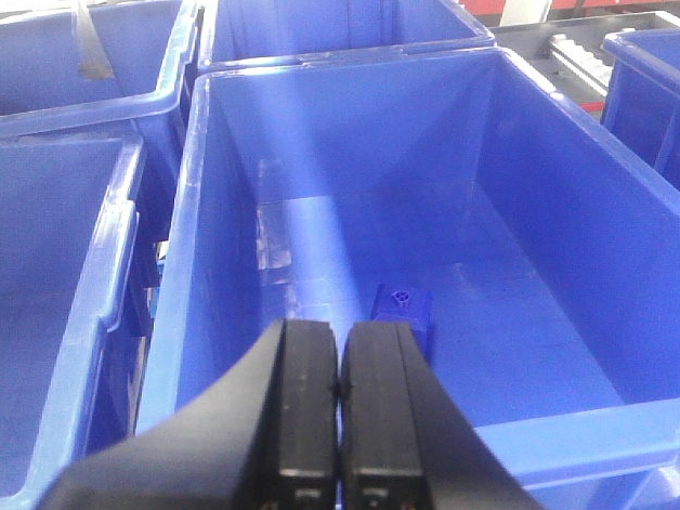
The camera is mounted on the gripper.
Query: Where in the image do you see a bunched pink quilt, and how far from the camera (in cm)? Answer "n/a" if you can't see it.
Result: n/a
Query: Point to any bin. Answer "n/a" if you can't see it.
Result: (556, 430)
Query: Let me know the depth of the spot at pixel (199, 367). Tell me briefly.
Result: The spot at pixel (199, 367) appears at a camera distance of 31.3 centimeters.
